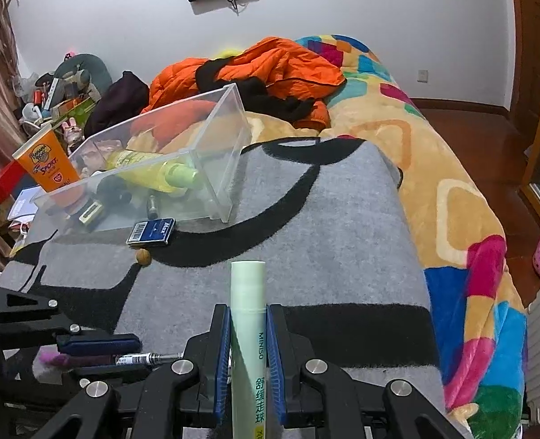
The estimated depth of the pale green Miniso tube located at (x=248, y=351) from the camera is eleven centimetres.
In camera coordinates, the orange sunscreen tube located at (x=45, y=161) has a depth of twenty-four centimetres.
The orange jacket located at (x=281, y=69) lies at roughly seventy-three centimetres from the camera.
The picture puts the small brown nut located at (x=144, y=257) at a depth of twenty-three centimetres.
